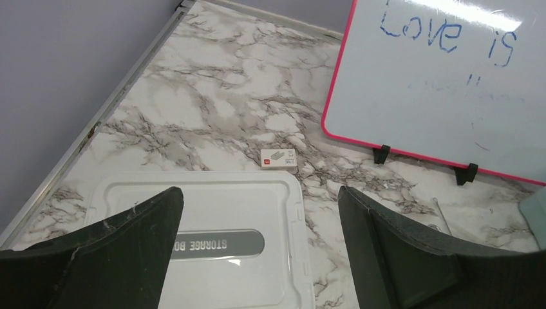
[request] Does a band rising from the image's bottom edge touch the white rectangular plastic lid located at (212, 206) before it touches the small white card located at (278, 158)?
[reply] yes
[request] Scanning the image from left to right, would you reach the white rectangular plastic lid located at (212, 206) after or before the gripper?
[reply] before
